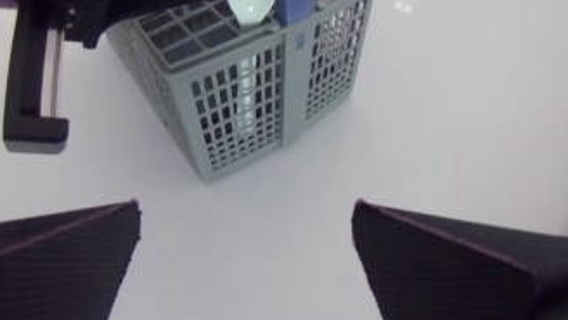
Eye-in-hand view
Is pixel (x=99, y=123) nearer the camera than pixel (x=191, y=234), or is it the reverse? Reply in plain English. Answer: Pixel (x=99, y=123) and pixel (x=191, y=234) differ in depth, and the closer of them is pixel (x=191, y=234).
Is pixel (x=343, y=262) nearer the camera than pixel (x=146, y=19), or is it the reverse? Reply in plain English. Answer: Pixel (x=343, y=262) and pixel (x=146, y=19) differ in depth, and the closer of them is pixel (x=146, y=19).
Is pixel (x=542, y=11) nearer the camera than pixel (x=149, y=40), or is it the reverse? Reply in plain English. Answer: Pixel (x=542, y=11) and pixel (x=149, y=40) differ in depth, and the closer of them is pixel (x=149, y=40).
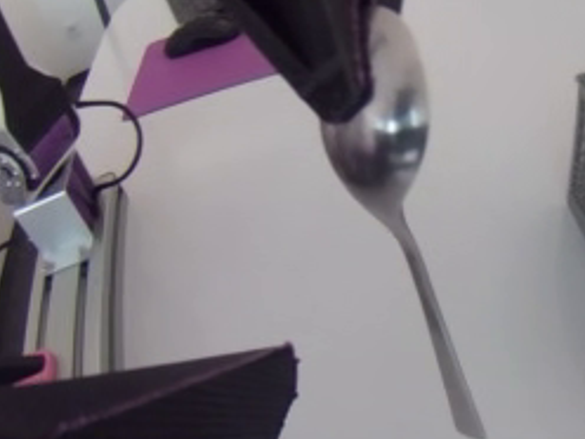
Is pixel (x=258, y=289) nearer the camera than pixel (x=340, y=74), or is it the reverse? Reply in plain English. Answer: Pixel (x=258, y=289) and pixel (x=340, y=74) differ in depth, and the closer of them is pixel (x=340, y=74).
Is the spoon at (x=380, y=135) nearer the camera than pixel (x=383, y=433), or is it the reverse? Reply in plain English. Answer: The spoon at (x=380, y=135) and pixel (x=383, y=433) differ in depth, and the closer of them is the spoon at (x=380, y=135).
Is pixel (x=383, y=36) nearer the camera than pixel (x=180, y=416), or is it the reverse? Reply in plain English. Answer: Pixel (x=383, y=36) and pixel (x=180, y=416) differ in depth, and the closer of them is pixel (x=180, y=416).
